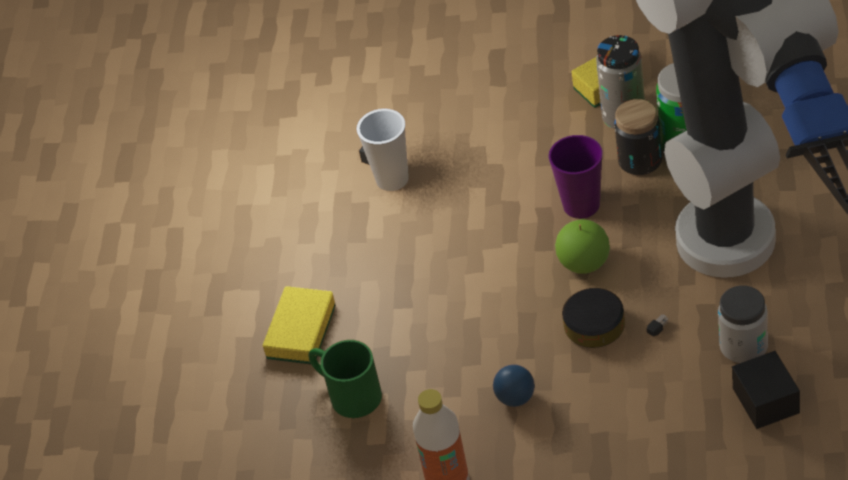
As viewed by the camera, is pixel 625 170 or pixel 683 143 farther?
pixel 625 170

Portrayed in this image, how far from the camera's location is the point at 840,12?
3240 mm

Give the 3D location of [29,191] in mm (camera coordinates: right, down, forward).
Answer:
(-609, -75, 3221)

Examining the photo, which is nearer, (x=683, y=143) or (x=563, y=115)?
(x=683, y=143)

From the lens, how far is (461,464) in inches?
106.37

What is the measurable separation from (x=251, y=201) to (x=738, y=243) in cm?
73.8

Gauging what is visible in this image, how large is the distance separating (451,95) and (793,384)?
2.602 ft

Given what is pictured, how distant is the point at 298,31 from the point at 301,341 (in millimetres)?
675

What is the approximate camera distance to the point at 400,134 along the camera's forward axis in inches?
119.44

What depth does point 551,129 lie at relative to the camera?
124.27 inches

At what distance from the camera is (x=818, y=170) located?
8.462 feet

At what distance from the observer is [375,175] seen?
3.101m

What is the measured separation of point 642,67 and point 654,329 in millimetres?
531

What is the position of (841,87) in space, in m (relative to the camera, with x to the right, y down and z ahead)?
(0.626, -0.229, 3.132)

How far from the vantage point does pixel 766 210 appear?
115.91 inches

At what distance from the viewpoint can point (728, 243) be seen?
9.527 feet

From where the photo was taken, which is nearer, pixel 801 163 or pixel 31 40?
pixel 801 163
